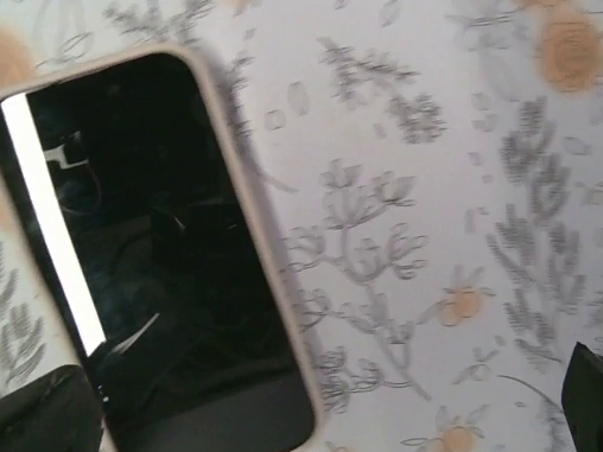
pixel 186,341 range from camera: 0.19 m
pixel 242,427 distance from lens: 0.19 m
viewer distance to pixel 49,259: 0.18 m
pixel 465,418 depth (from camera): 0.21 m
